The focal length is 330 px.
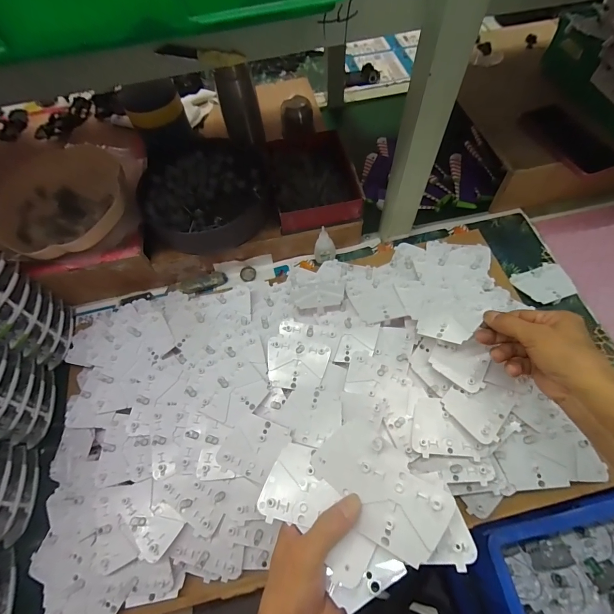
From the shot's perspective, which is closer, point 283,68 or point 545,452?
point 545,452

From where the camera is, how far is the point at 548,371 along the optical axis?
31.8 cm

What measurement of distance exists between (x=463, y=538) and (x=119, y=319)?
49.5 centimetres

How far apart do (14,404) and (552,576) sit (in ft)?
2.794

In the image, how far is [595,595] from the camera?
1.706 ft

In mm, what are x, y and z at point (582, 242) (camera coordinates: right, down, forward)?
(466, -109, 557)

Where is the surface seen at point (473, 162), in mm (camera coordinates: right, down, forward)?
(320, -276, 631)

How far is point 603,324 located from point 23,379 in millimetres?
823

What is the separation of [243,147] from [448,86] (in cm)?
35.7

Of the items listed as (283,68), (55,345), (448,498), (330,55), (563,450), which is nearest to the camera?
(448,498)

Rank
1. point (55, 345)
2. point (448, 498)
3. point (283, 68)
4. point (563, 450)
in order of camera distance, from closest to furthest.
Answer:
point (448, 498)
point (563, 450)
point (55, 345)
point (283, 68)

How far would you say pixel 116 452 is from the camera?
40.0 centimetres

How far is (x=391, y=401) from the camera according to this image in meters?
0.413

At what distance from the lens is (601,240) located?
1.821ft

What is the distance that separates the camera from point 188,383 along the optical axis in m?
0.428

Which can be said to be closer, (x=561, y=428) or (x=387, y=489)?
(x=387, y=489)

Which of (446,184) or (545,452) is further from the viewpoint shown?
(446,184)

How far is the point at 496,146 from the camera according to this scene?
56.2 centimetres

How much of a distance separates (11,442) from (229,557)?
0.998 feet

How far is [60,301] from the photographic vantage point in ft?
1.699

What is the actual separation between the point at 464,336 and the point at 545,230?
0.341 metres

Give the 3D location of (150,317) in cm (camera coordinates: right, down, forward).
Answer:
(-22.9, 1.6, 48.1)

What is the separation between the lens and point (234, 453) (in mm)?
380
